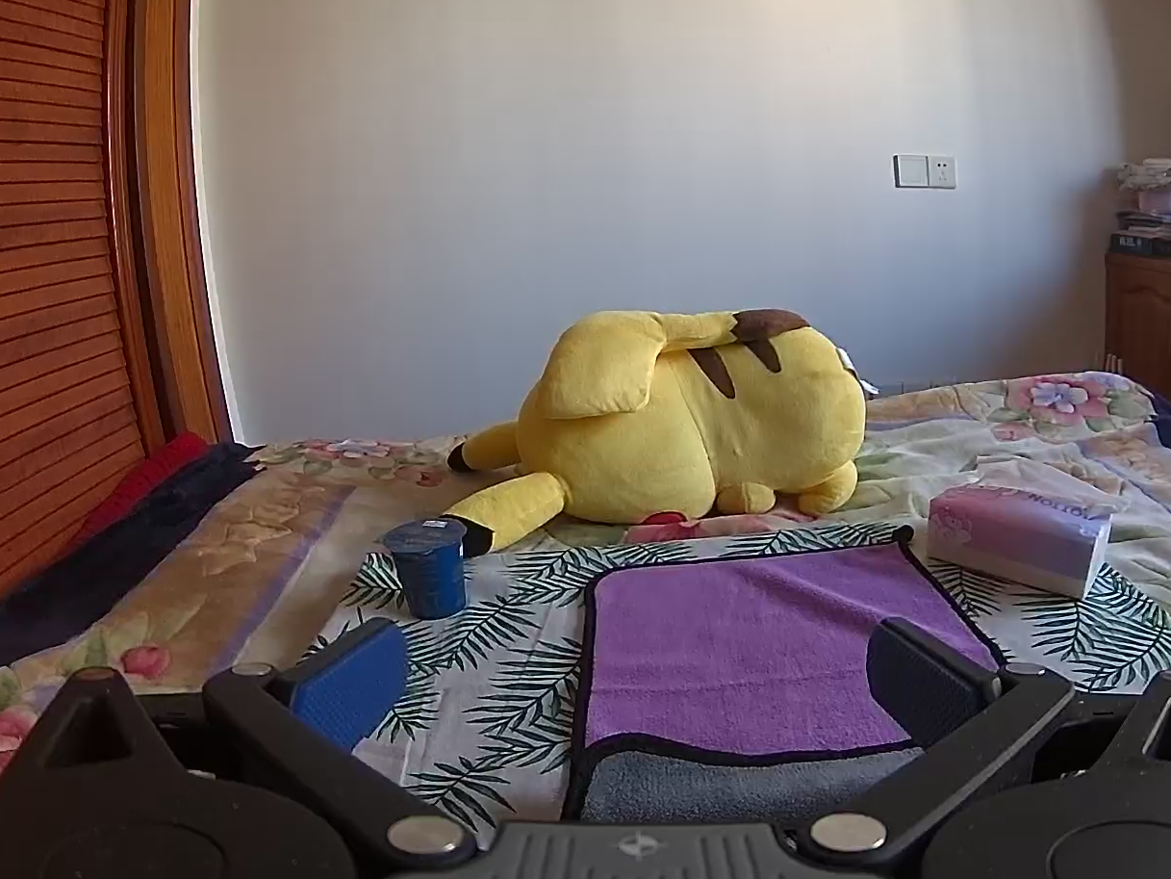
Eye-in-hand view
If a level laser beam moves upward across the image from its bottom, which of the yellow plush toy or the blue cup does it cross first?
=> The blue cup
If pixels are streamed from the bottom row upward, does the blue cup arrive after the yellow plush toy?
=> No
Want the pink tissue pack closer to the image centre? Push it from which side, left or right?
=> Right
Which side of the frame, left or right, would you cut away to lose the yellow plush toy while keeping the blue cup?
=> Right
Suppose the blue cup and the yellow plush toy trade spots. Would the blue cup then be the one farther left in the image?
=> No
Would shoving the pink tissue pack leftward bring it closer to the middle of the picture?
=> Yes
